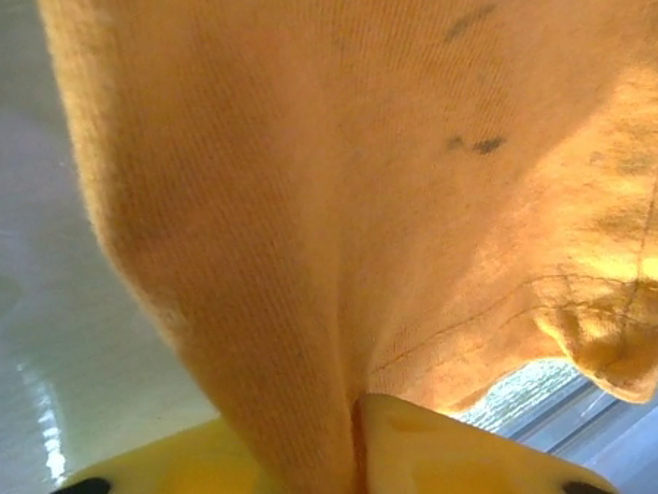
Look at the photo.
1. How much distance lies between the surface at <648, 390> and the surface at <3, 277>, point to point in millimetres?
~112 millimetres
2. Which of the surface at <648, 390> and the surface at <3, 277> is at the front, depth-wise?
The surface at <3, 277>
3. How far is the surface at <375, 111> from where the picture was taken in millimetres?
~70 millimetres
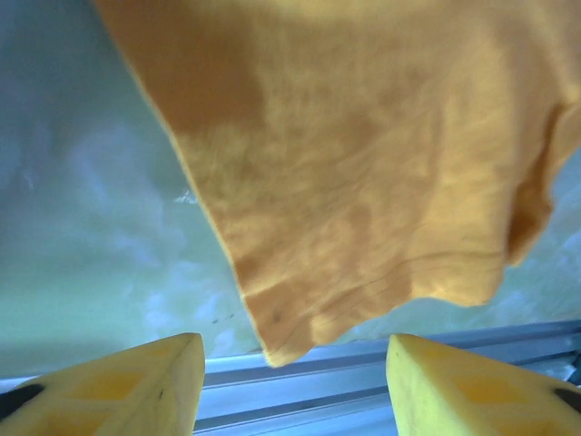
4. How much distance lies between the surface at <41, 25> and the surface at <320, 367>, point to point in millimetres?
~170 millimetres
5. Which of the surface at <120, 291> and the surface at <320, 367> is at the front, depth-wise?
The surface at <120, 291>
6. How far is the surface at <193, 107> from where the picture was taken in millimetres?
~93 millimetres
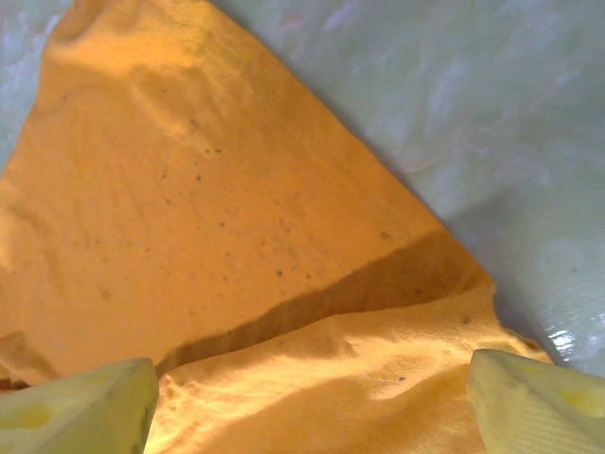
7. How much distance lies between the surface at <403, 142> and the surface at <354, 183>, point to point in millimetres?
~27 millimetres
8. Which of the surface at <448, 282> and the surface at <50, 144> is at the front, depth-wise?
The surface at <448, 282>
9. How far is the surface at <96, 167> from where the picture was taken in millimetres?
~243 millimetres
